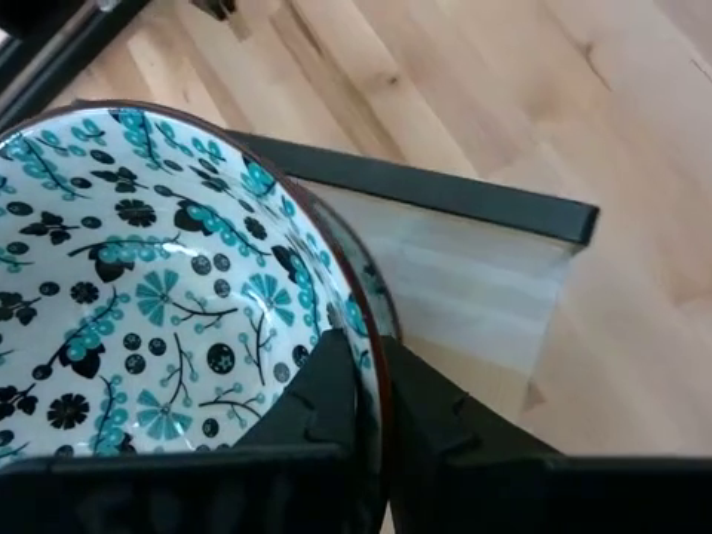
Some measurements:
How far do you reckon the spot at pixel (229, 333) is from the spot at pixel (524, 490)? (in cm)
11.8 cm
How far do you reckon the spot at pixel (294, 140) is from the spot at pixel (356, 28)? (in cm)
9.2 cm
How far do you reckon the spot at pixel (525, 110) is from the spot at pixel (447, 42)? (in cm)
7.3 cm
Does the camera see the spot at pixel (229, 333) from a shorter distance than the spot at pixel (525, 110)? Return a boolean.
true
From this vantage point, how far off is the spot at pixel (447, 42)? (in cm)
33.2 cm
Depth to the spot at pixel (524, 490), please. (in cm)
4.2 cm
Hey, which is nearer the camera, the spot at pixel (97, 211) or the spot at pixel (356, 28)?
the spot at pixel (97, 211)
